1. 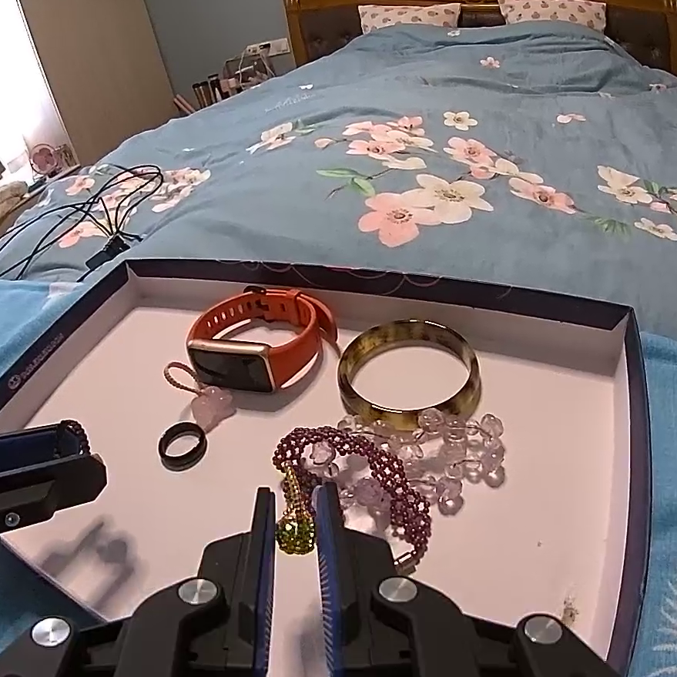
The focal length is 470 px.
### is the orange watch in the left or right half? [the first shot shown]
Left

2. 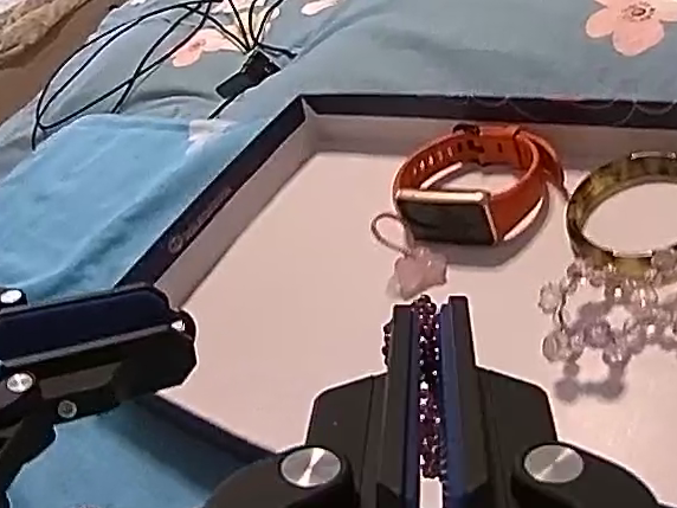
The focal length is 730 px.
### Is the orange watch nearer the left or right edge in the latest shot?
Right

